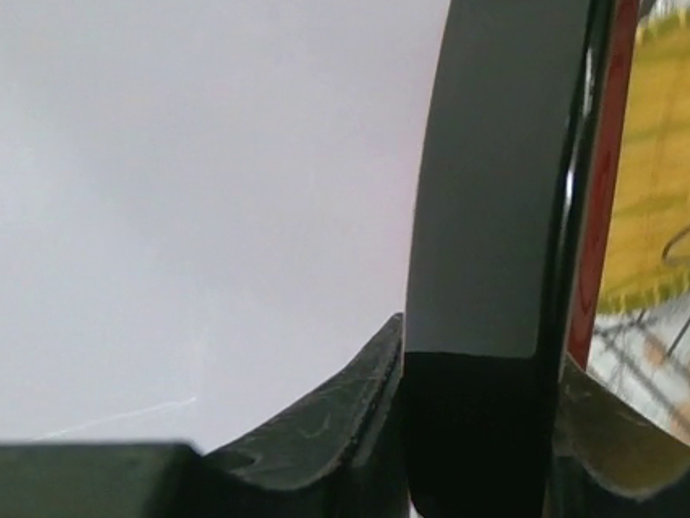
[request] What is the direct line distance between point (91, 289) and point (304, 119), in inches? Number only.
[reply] 6.7
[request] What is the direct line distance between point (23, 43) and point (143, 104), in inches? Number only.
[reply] 2.6
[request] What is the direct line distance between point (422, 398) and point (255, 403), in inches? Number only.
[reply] 18.5
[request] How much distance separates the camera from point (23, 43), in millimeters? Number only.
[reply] 394
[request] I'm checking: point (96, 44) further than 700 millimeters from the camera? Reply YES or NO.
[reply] NO
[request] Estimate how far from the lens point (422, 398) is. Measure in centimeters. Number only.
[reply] 10.5
